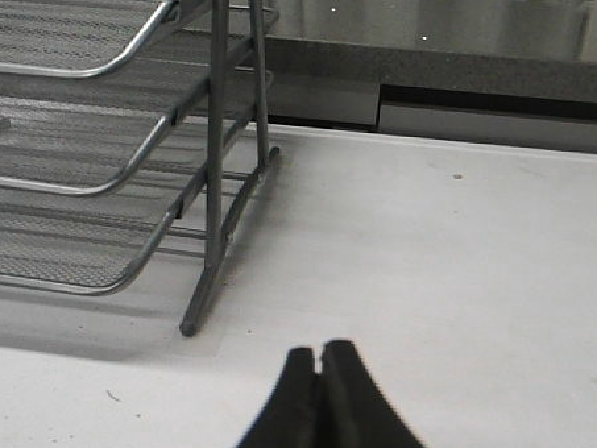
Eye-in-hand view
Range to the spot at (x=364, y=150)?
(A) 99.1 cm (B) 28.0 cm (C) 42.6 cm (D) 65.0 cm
(D) 65.0 cm
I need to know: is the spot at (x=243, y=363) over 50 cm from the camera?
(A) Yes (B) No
(B) No
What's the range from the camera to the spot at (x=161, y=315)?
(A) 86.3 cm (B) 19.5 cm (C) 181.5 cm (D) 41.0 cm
(D) 41.0 cm
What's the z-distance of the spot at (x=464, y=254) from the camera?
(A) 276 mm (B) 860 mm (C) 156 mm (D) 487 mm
(D) 487 mm
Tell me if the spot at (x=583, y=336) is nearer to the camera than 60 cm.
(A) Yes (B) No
(A) Yes
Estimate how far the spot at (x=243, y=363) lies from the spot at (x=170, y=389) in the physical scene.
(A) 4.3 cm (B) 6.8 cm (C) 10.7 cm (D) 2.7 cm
(A) 4.3 cm
